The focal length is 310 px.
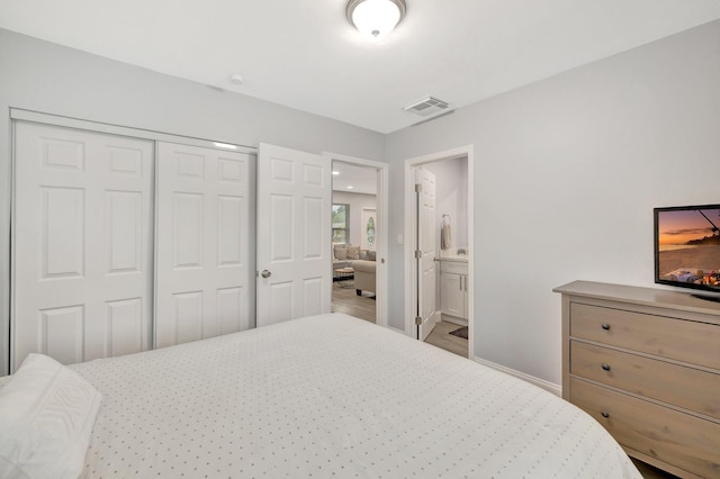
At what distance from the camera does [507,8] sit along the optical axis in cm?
165

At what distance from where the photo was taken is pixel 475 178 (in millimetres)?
2898

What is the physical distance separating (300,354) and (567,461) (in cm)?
116

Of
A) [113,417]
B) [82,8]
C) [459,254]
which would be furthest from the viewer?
[459,254]

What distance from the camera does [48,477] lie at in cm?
72

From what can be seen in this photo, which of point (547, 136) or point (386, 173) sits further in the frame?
point (386, 173)

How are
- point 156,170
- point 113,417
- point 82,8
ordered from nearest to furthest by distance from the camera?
point 113,417, point 82,8, point 156,170

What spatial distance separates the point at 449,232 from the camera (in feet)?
15.3

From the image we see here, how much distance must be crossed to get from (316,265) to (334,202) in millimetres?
6234

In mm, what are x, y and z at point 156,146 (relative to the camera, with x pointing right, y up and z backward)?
(-1537, 702, -2316)

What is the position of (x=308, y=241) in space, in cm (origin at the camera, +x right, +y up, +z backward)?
(-50, -2, -301)

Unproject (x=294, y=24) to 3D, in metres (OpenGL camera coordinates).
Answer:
(-0.38, 1.26, -1.79)

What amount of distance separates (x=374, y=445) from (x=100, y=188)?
2.40 meters

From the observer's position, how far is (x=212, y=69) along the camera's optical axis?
2285 millimetres

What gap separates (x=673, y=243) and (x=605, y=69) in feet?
4.14

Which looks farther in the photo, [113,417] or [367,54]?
[367,54]

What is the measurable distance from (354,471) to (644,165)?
2471mm

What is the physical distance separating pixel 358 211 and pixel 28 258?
8.12 metres

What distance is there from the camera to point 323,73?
234 centimetres

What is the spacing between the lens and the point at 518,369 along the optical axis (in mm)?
2621

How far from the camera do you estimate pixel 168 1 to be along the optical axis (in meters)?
1.62

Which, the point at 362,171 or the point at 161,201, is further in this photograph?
the point at 362,171

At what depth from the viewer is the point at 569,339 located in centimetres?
188
